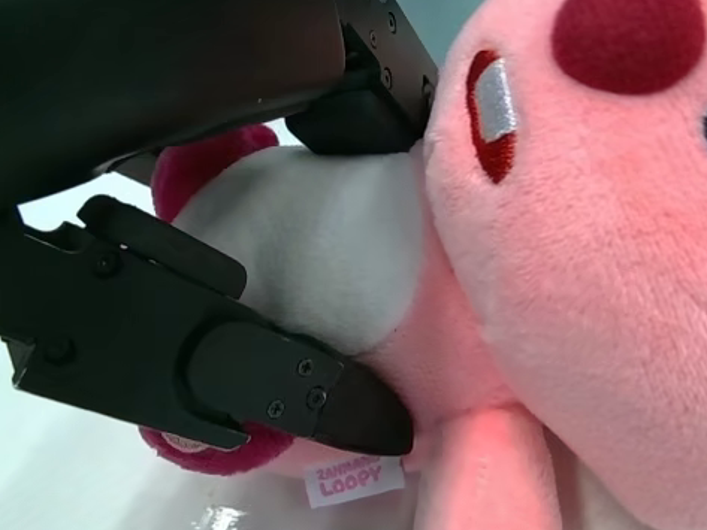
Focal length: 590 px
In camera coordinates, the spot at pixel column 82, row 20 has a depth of 0.061 m.
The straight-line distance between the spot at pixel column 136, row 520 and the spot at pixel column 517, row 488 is 0.106 m.
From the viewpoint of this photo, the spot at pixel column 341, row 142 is 0.123 m away.
